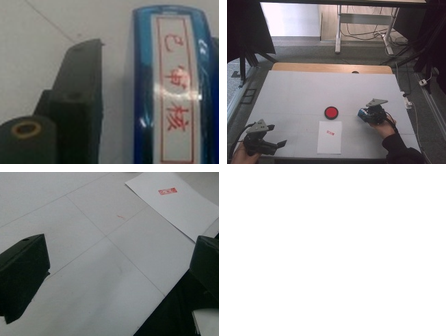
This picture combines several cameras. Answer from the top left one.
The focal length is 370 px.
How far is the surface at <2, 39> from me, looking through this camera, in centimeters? The surface at <2, 39> sits about 15 cm away.
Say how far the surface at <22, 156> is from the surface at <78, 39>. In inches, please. Approximately 4 in.
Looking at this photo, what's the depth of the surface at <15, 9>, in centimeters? That's 16 cm.
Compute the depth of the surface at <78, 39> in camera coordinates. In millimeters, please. 152 mm or so.
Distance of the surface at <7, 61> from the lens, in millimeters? It's 150 mm away.
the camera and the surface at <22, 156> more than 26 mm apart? yes
